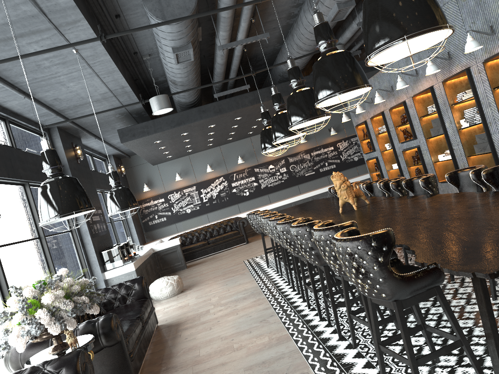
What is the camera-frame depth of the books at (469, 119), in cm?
738.6
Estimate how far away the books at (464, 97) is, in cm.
738.3
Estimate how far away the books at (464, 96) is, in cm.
736.6
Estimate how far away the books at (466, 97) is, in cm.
735.5
